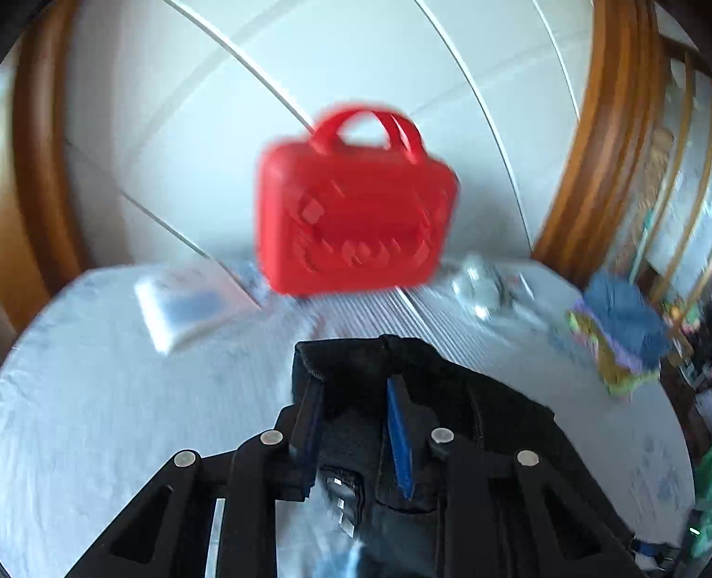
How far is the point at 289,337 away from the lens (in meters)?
0.390

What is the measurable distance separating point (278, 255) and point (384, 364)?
1.062 ft

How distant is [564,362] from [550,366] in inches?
1.80

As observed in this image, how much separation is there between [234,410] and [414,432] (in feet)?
0.928

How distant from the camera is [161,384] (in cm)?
28.9

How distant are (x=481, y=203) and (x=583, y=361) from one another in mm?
592

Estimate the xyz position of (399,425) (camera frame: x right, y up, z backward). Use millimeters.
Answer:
(13, -40, -77)

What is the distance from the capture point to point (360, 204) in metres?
0.379

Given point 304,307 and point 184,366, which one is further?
point 304,307

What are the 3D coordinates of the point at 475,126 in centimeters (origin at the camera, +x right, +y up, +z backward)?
(33.7, 46.6, -67.5)

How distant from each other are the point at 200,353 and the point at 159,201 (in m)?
0.491

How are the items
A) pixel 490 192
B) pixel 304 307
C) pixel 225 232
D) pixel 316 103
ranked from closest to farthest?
pixel 304 307, pixel 316 103, pixel 225 232, pixel 490 192

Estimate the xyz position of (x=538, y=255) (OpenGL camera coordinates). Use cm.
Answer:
(69.4, 14.0, -93.5)

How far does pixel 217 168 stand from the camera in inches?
23.30

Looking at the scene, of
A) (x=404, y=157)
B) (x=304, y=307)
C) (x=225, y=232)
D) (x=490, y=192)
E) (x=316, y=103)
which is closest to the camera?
(x=404, y=157)

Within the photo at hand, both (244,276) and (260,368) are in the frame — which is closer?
(260,368)

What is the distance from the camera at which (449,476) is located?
0.180 ft

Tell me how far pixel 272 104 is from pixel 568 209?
3.230 feet

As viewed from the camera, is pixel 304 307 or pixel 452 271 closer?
pixel 304 307

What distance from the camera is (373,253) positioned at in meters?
0.434

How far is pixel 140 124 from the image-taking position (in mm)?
450

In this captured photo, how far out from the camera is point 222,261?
51.1 centimetres

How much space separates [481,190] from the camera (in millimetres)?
817
